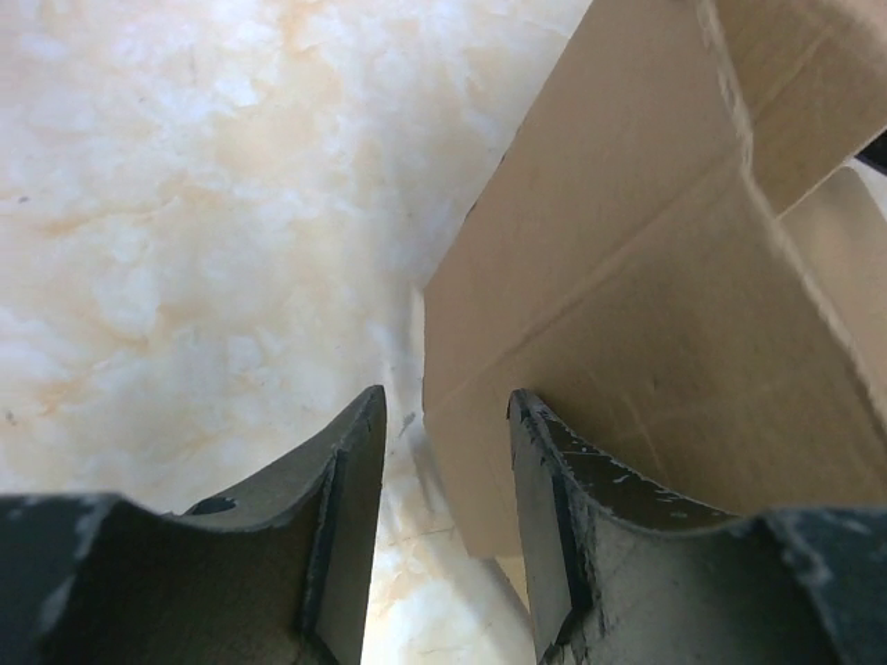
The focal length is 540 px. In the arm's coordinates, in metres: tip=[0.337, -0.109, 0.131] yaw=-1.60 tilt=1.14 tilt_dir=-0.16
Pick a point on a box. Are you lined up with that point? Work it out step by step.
Box: pixel (624, 277)
Where the gripper would land if it went straight down: (390, 432)
Offset right in the image ≈ 0.025 m
Offset up in the image ≈ 0.022 m
Image right, in the arm's axes = (cos(yaw), sin(yaw)) = (cos(-1.60), sin(-1.60)) = (-0.029, -1.000)
Image up, in the arm's axes = (-sin(yaw), cos(yaw)) = (1.000, -0.029)
Move = offset right · image right + offset up · image up = 0.025 · (-0.029, -1.000) + 0.022 · (1.000, -0.029) = (0.021, -0.026) m
Target = tip + move = (0.337, -0.109) + (0.021, -0.026) = (0.358, -0.135) m
Length of the move = √(0.021² + (-0.026)²) = 0.033 m
Lined up (within 0.02 m)? 0.033 ≥ 0.02, so no
